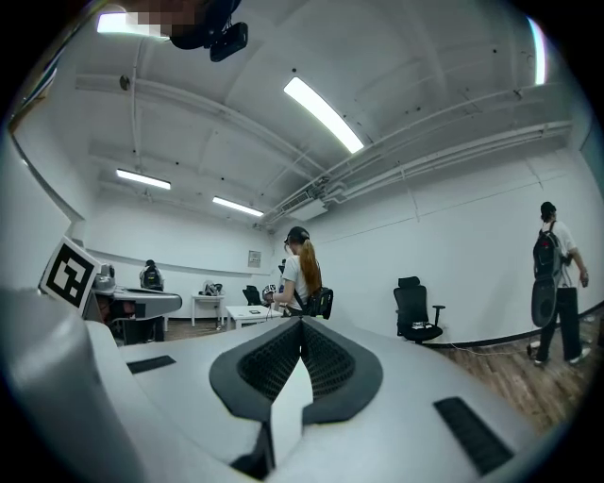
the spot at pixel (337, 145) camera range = 2.4 m
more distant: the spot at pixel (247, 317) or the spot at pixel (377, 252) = the spot at pixel (377, 252)
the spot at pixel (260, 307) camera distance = 2.2 m
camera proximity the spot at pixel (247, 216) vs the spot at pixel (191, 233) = the spot at pixel (191, 233)
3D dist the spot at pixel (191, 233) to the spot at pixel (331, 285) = 4.0 m
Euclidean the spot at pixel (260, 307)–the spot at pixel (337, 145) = 3.2 m
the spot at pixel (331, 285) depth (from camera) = 3.1 m
